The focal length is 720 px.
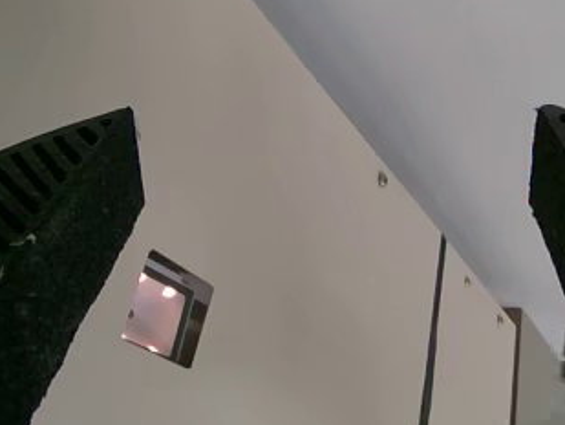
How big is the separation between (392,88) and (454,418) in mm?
390

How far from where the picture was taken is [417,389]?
0.720 metres

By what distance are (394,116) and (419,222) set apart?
0.131 m

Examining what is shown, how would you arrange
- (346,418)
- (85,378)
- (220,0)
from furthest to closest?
(346,418)
(220,0)
(85,378)

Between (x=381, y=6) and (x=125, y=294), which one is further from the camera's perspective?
(x=381, y=6)

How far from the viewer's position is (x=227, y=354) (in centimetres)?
47.8

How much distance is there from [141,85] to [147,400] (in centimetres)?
17.5

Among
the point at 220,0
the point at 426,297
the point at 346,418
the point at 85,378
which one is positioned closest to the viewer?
the point at 85,378

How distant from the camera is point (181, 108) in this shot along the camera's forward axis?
17.43 inches

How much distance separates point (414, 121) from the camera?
654 mm

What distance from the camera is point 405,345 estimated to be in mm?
697

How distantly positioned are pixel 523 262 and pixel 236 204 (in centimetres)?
49.2

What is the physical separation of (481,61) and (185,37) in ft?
0.811

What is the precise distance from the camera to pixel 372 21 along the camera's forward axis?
1.797 feet

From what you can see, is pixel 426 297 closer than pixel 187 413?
No

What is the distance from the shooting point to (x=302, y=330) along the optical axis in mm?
551

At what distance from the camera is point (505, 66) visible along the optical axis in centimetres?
55.3

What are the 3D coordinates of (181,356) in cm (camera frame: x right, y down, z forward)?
(-5.7, 8.2, 44.3)

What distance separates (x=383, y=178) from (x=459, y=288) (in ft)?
0.741

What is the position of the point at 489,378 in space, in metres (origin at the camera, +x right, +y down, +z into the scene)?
(0.261, 0.206, 0.902)

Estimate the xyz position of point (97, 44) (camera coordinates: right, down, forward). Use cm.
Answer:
(-9.8, -9.0, 38.8)

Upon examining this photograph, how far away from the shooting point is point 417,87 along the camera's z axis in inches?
23.91
